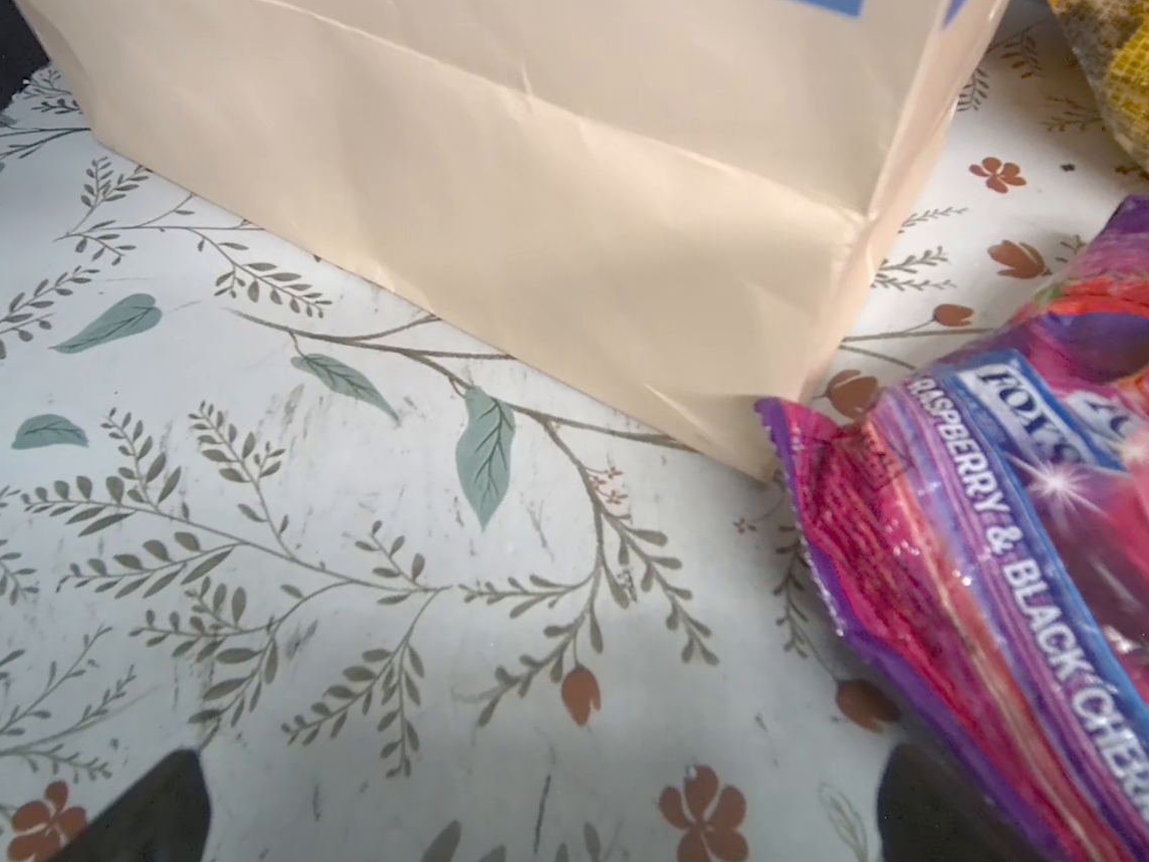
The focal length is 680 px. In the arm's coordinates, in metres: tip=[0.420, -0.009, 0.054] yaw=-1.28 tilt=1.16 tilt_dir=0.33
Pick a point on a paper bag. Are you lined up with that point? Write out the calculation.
Paper bag: at (562, 55)
Going straight down, the gripper lands at: (550, 844)
Gap right in the picture ~ 0.010 m
Gap up in the picture ~ 0.099 m
Picture right, in the arm's axes = (cos(yaw), sin(yaw)) = (cos(-1.28), sin(-1.28)) = (0.287, -0.958)
Picture up, in the arm's axes = (-sin(yaw), cos(yaw)) = (0.958, 0.287)
Move = gap right * picture right + gap up * picture up = 0.010 * (0.287, -0.958) + 0.099 * (0.958, 0.287) = (0.098, 0.019) m
Target = tip + move = (0.420, -0.009) + (0.098, 0.019) = (0.518, 0.010) m
Length of the move = sqrt(0.098**2 + 0.019**2) = 0.100 m
Lined up (within 0.02 m)? 0.100 >= 0.02, so no
